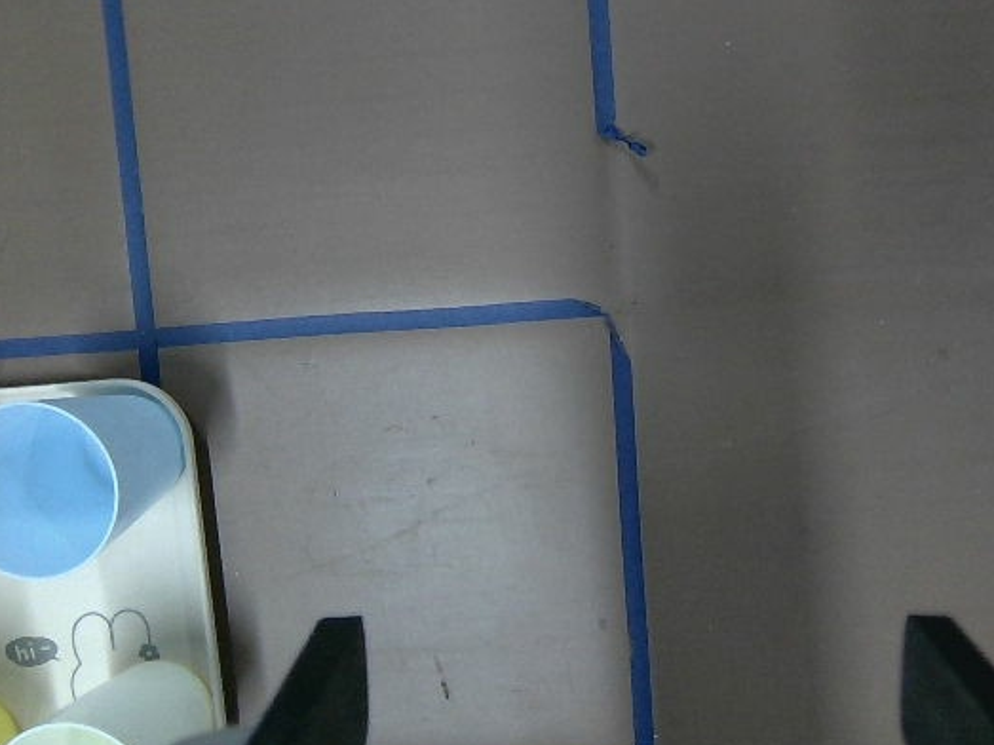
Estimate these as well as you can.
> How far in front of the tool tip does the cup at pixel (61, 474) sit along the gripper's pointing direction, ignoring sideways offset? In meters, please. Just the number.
0.269
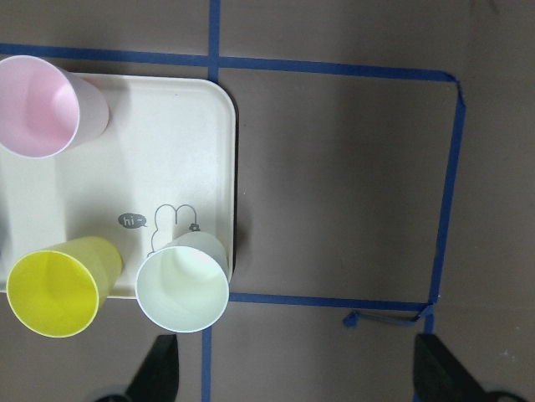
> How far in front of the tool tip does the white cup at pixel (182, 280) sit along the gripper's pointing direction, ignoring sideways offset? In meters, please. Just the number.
0.233
